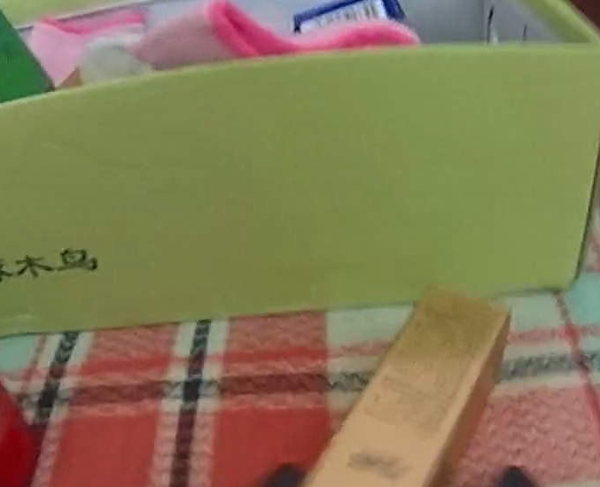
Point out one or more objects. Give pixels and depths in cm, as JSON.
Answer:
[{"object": "lime green box", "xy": [219, 206], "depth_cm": 18.8}, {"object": "gold box", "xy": [414, 401], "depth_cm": 14.9}]

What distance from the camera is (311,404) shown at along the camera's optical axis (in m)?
0.185

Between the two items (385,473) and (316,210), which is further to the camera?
(316,210)

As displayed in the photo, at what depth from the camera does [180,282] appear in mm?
208

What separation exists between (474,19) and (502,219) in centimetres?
15.1

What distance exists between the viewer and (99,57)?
0.220 m

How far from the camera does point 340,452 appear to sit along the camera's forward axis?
0.139 meters

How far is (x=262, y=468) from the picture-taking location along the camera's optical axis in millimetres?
169

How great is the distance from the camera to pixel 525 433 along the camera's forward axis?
17.0 cm

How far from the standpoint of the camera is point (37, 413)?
0.633 feet

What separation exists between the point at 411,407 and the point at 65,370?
0.395 feet

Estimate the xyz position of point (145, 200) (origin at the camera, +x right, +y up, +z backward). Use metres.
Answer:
(-0.045, 0.013, -0.187)

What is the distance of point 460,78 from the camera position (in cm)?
16.1

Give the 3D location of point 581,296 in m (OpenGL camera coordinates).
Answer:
(0.095, -0.017, -0.209)

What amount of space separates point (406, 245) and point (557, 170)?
51 mm

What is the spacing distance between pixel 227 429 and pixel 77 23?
0.218 m

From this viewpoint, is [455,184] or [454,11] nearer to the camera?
[455,184]

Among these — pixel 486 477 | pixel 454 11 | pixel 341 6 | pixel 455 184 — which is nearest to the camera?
pixel 486 477
